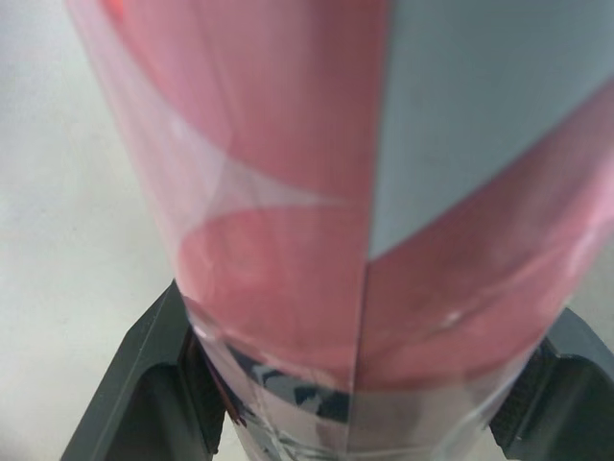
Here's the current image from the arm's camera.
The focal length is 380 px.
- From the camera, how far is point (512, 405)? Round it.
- Close to 7 cm.
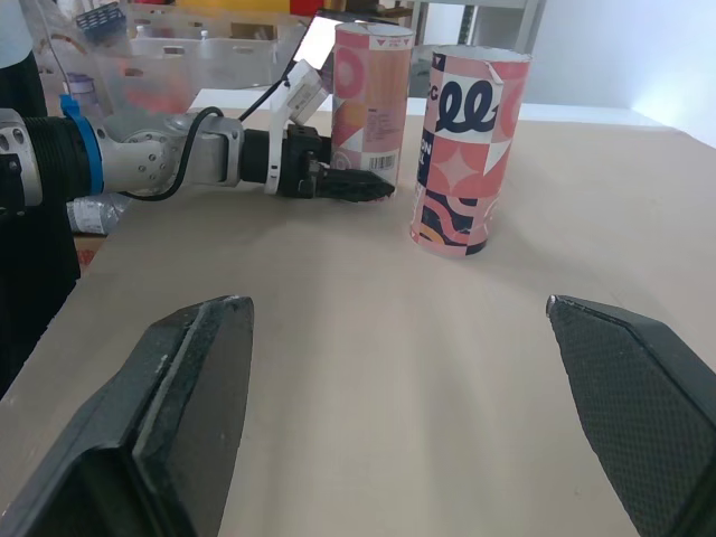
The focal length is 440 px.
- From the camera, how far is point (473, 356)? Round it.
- Close to 26 cm.
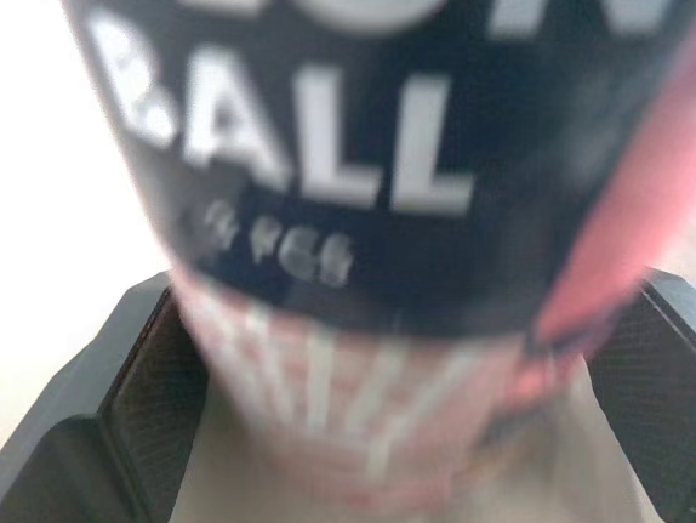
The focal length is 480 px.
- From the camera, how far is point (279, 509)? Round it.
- Close to 7 cm.
